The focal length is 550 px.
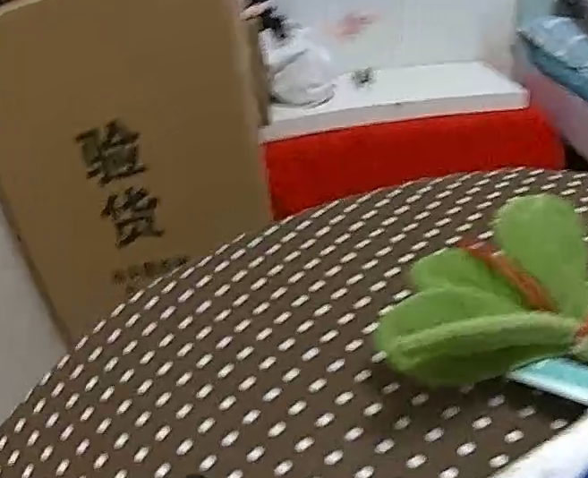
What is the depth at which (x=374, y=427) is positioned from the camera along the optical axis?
177 mm

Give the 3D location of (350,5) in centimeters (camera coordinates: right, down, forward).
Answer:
(12.3, -64.8, 143.2)

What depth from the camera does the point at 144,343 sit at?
0.760 ft

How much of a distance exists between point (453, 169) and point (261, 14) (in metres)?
0.606

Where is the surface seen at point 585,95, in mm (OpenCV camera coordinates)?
(694, -382, 1199)

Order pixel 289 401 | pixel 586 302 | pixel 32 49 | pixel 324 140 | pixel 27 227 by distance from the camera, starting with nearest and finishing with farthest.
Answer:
pixel 586 302, pixel 289 401, pixel 32 49, pixel 27 227, pixel 324 140

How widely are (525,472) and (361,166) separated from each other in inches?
47.76

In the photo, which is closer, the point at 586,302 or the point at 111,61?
the point at 586,302

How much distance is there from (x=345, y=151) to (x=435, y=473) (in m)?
1.142

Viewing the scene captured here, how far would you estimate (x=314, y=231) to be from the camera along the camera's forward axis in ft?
0.916

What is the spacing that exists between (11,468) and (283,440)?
0.114 metres

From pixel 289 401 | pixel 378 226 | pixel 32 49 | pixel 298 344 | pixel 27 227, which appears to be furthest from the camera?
pixel 27 227

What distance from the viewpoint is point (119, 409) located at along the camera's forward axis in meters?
0.203

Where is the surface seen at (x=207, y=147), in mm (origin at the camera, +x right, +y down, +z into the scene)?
(-142, -147, 870)

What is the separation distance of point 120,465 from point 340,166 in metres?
1.141

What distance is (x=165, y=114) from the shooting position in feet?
2.702

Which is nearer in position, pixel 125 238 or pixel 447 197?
pixel 447 197

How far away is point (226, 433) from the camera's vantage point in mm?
186

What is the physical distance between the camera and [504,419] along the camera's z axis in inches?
6.68

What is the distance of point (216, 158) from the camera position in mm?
885

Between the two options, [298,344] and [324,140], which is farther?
[324,140]

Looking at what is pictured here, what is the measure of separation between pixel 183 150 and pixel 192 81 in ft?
0.375

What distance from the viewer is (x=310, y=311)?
0.232 metres
